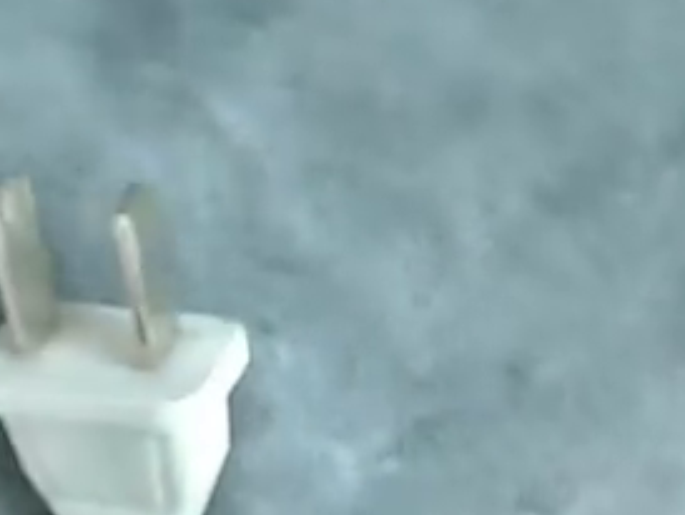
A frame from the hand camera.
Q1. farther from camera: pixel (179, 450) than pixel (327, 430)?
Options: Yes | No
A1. No

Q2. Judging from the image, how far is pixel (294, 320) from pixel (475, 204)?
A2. 23 millimeters

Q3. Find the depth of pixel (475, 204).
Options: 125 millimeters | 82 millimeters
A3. 125 millimeters

